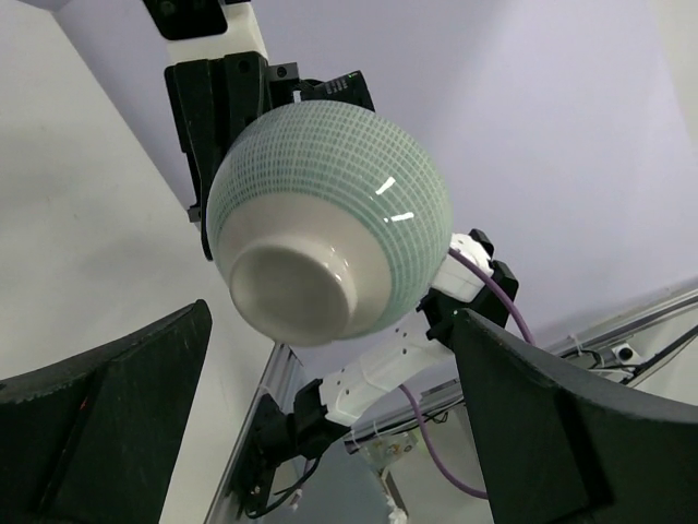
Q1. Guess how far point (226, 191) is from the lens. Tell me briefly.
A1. Looks like 16.3cm.

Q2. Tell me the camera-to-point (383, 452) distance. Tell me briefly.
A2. Approximately 101.6cm.

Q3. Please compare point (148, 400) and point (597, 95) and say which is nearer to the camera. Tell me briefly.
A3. Point (148, 400) is closer to the camera.

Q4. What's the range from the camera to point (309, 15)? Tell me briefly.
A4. Approximately 71.1cm.

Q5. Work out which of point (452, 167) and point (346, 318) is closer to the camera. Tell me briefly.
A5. Closer: point (346, 318)

